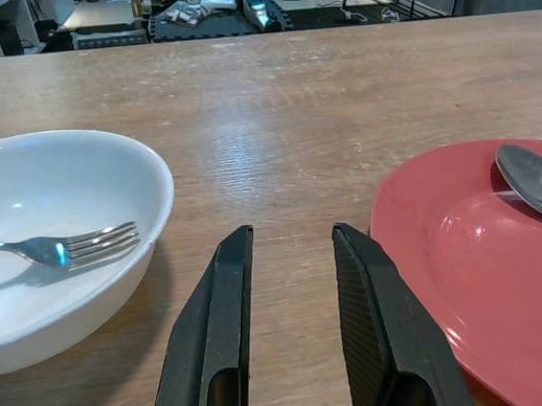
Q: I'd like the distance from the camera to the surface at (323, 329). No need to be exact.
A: Roughly 0.19 metres.
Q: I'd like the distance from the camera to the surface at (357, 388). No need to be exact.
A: Roughly 0.08 metres.
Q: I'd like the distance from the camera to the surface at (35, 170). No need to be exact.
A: Roughly 0.23 metres.
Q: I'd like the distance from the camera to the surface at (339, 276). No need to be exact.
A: Roughly 0.10 metres.
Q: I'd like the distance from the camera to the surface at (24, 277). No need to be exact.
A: Roughly 0.21 metres.
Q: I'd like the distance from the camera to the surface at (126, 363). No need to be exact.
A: Roughly 0.18 metres.
